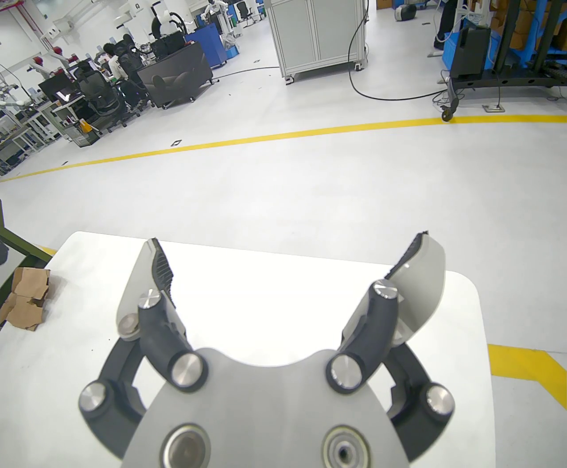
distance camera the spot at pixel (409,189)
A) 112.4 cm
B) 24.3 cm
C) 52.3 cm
A)
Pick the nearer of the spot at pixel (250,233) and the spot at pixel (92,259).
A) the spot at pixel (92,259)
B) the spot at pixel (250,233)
A)
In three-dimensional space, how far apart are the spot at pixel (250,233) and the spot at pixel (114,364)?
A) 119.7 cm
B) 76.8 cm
A)
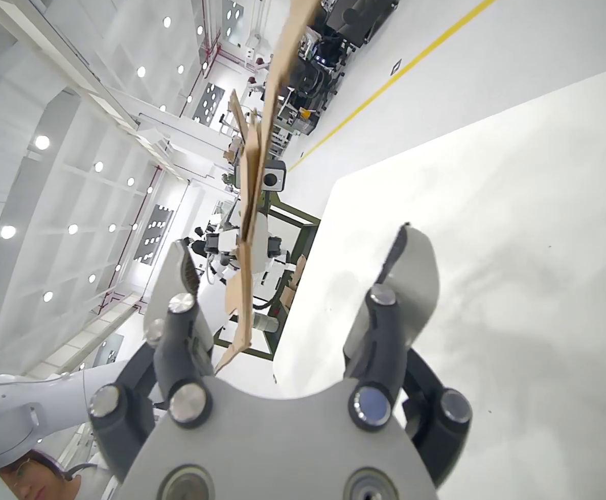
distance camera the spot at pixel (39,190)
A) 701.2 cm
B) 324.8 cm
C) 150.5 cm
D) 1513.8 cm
B)
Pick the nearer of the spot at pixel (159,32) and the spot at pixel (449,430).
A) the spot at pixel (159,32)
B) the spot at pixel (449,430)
B)
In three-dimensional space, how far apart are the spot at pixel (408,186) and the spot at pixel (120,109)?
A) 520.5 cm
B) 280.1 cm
A)
